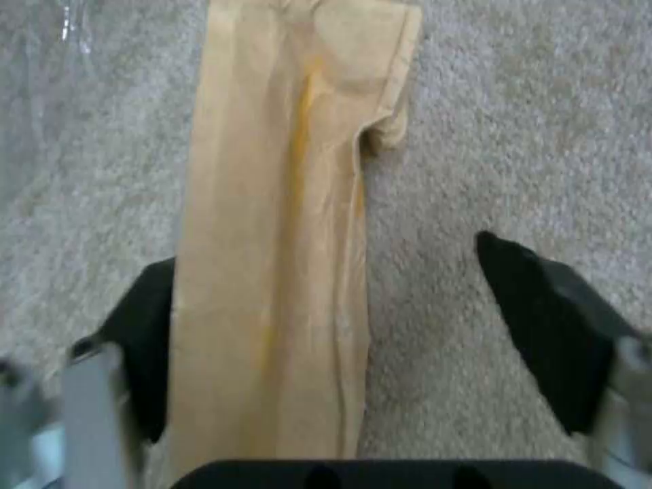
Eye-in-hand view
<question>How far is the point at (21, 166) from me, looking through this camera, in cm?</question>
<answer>The camera is 18.0 centimeters from the point at (21, 166).</answer>
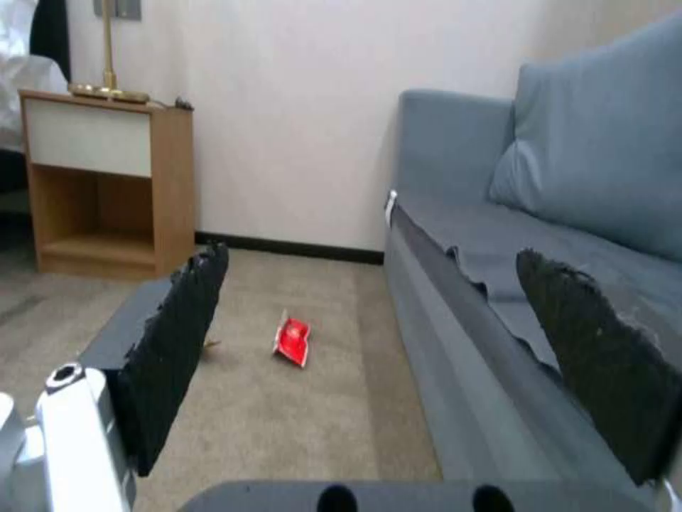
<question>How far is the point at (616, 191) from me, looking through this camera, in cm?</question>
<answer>The camera is 88.0 centimeters from the point at (616, 191).</answer>
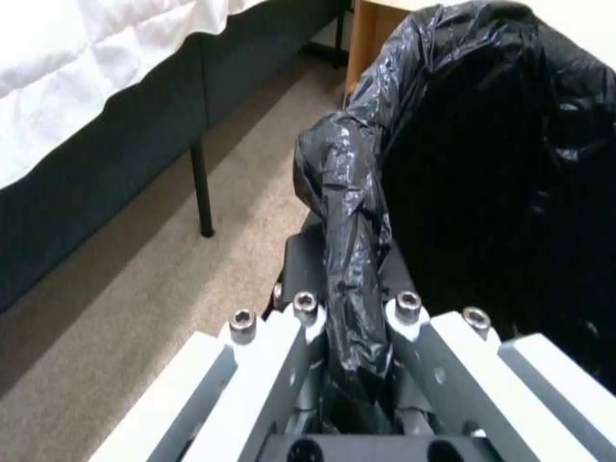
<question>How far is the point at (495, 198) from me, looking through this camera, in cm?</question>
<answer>The camera is 19.9 centimeters from the point at (495, 198).</answer>
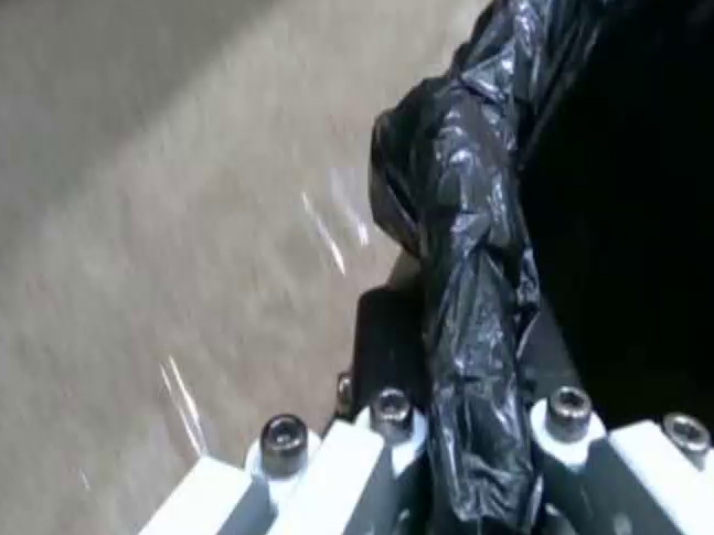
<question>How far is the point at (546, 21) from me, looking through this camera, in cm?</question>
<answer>The camera is 12.4 centimeters from the point at (546, 21).</answer>
